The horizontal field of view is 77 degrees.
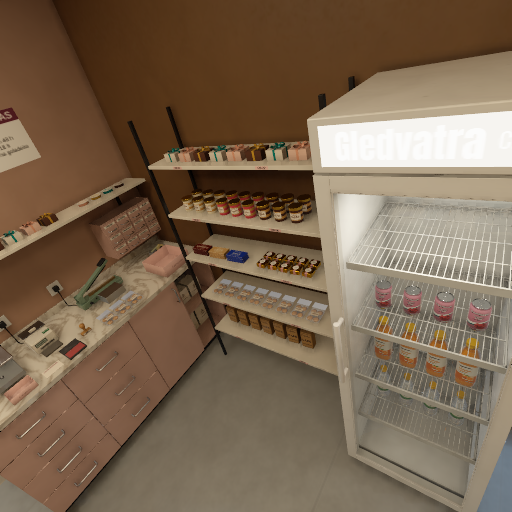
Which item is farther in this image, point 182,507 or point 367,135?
point 182,507

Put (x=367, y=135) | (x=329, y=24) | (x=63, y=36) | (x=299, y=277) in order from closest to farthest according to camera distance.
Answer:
(x=367, y=135) < (x=329, y=24) < (x=299, y=277) < (x=63, y=36)

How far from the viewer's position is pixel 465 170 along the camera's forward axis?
70.3 cm

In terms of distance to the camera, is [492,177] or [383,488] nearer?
[492,177]

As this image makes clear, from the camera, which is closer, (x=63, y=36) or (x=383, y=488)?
(x=383, y=488)

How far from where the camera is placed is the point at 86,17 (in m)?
1.884

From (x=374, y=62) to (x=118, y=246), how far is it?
2.002 metres

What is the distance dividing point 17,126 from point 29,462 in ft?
6.251

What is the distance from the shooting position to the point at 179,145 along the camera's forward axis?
2.025 meters

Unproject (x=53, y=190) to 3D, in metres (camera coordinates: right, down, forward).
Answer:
(-1.350, -0.437, 2.125)

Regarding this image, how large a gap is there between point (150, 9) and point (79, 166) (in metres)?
1.122

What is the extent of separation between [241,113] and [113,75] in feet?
3.256

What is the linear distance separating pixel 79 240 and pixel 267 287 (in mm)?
1406

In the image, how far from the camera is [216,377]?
2598 millimetres

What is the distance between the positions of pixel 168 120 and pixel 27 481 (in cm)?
218.7

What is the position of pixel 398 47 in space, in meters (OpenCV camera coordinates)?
(0.518, -0.758, 1.159)

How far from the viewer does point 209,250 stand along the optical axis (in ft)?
7.035

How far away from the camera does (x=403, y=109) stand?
706mm

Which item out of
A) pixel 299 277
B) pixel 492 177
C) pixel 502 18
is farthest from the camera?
pixel 299 277

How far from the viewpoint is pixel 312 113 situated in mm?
1470

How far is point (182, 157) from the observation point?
5.676ft

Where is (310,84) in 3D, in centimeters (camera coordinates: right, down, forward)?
(24.0, -75.4, 140.2)

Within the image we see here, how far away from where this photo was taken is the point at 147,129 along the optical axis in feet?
7.050
